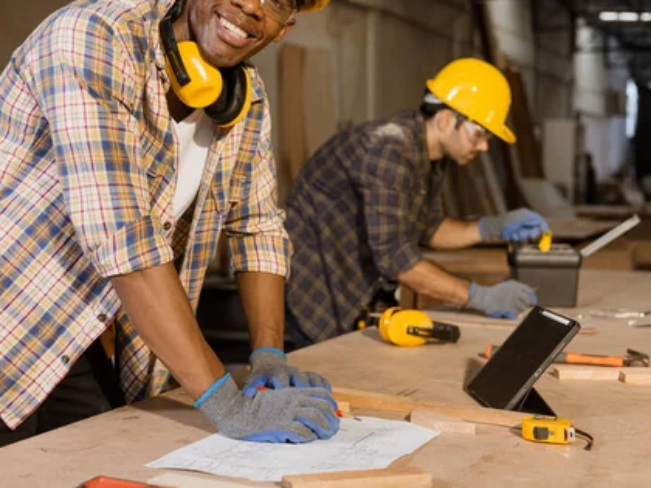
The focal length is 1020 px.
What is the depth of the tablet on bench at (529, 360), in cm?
202.5
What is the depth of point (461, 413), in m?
1.92
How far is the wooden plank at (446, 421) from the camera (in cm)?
178.4
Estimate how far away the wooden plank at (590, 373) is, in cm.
225.0
